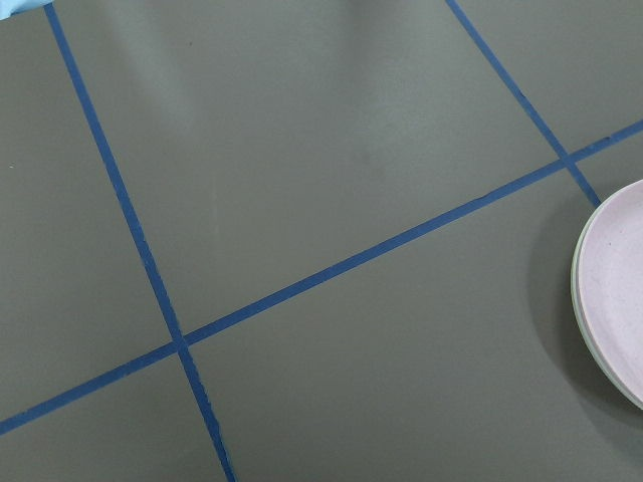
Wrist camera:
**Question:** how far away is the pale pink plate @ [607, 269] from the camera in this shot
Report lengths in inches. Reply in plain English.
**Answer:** The depth of the pale pink plate @ [607, 269] is 16.4 in.

